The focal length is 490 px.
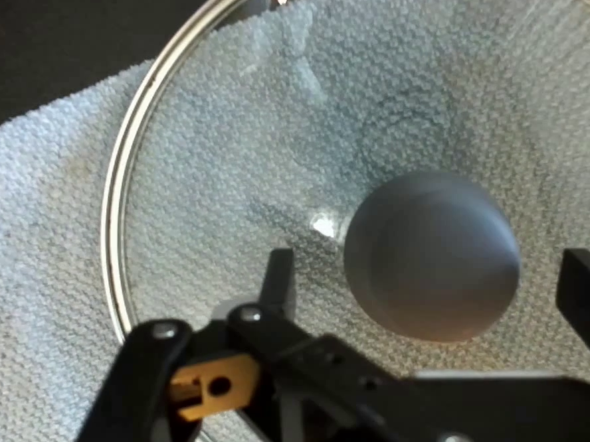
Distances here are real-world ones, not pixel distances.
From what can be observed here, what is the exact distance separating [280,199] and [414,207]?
0.07 m

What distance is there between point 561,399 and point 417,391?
30 mm

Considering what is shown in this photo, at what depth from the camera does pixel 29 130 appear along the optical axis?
8.46 inches

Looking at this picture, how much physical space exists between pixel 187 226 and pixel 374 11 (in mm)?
122

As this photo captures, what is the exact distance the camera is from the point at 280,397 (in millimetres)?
100

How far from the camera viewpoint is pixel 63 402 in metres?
0.23

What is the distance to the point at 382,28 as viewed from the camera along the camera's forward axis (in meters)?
0.20

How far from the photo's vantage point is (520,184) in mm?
205

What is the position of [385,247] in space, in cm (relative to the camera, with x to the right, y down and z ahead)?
(3.0, 0.9, 16.2)

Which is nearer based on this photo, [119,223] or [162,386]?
[162,386]

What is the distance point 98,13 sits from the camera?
0.21 m

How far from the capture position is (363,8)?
0.20 metres

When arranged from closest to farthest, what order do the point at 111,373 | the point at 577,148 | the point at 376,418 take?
the point at 376,418
the point at 111,373
the point at 577,148

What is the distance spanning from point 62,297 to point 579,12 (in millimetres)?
255

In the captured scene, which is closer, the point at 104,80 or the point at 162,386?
the point at 162,386

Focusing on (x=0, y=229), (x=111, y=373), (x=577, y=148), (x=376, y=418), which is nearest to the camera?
(x=376, y=418)

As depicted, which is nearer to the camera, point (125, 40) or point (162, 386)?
point (162, 386)

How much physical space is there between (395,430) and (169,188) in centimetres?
16.7

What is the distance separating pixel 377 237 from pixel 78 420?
6.37 inches

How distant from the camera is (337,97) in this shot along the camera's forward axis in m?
0.21

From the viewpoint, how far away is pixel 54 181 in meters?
0.22

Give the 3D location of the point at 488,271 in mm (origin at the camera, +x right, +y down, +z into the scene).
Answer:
(64, 17, 155)

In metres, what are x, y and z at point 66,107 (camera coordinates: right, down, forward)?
(-0.095, -0.048, 0.214)
